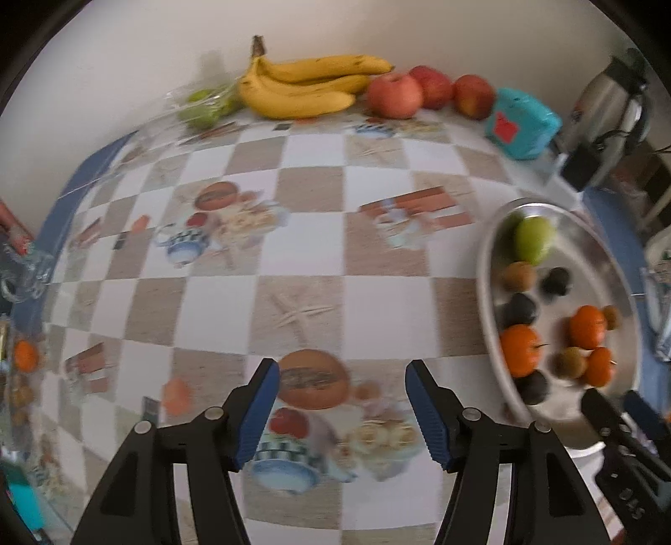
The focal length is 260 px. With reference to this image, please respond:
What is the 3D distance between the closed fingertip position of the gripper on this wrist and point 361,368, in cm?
3.8

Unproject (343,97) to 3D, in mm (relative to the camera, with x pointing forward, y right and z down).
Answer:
(257, 4, -252)

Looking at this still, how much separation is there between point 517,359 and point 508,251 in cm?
10.1

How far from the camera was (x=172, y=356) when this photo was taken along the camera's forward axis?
0.543 feet

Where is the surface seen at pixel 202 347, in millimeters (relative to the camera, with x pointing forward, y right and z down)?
(169, -101, 38)

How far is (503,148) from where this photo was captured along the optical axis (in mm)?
260

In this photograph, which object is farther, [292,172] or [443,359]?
[292,172]

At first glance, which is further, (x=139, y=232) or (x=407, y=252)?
(x=139, y=232)

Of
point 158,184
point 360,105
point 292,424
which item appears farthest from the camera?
point 360,105

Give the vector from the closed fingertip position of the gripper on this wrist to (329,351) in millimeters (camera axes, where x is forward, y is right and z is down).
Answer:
(37, -6, 2)

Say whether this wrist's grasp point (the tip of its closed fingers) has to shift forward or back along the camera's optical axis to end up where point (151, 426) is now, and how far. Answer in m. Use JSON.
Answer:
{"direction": "back", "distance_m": 0.072}

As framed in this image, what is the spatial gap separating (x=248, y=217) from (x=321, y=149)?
11.2 cm

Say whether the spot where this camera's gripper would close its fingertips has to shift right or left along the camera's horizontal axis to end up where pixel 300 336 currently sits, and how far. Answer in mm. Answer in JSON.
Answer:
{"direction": "left", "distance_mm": 26}

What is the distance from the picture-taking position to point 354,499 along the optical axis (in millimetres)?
127

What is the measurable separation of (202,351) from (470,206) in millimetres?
263

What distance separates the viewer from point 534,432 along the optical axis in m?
0.06

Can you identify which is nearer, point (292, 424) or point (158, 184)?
point (292, 424)

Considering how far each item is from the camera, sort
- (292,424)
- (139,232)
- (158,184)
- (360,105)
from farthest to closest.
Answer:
(360,105) > (158,184) > (139,232) > (292,424)

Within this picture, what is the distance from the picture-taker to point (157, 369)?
161 mm

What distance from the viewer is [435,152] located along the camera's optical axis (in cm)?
24.6

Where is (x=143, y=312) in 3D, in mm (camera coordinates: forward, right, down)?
(180, -174, 15)

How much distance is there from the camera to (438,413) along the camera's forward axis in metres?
0.07

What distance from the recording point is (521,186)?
0.758 ft

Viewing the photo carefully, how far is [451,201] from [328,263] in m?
0.13

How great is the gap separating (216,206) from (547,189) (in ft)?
1.28

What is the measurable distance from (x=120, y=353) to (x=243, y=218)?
170 millimetres

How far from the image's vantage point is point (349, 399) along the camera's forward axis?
0.15 metres
